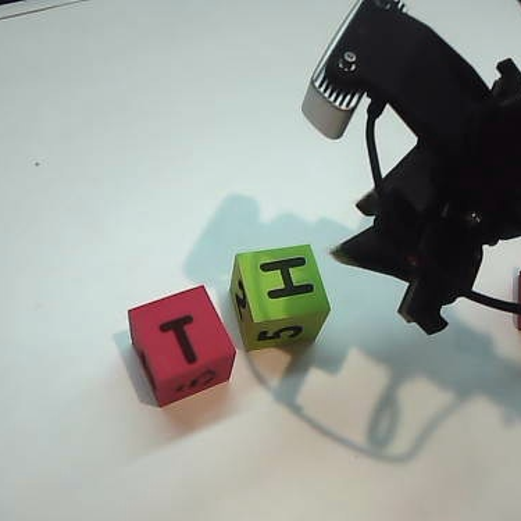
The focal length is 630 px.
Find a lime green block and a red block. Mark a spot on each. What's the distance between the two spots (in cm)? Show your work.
Lime green block: pixel (277, 288), depth ≈ 40.0 cm
Red block: pixel (184, 346), depth ≈ 37.6 cm
Gap across the image ≈ 6.7 cm
Depth gap = 40.0 - 37.6 = 2.4 cm
Total distance = √(gap across the image² + depth gap²) = √(6.7² + 2.4²) = 7.1 cm
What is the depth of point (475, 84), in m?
0.29
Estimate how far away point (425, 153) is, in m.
0.30
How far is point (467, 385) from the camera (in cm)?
44.8
